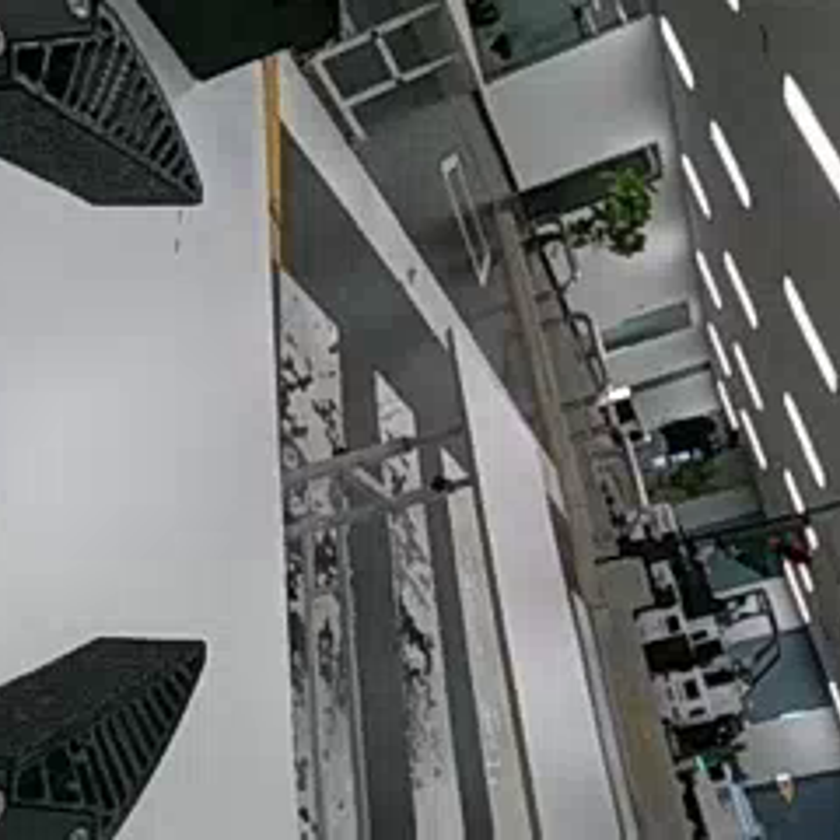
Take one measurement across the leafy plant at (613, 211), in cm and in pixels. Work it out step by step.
Physical span ≈ 89.8 cm
Opposite edges: (606, 245), (622, 170)
Span in the image = √((622 - 606)² + (245 - 170)²) = 77 px
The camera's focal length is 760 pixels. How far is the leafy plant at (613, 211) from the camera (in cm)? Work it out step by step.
Distance from the camera = focal length × physical span / span in the image = 760 × 89.8 / 77 = 886.3 cm
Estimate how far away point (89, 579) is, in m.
0.42
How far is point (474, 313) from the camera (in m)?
5.71
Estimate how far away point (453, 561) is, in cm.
346.8
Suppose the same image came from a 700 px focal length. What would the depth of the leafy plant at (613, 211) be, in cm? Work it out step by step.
Distance from the camera = focal length × physical span / span in the image = 700 × 89.8 / 77 = 816.4 cm
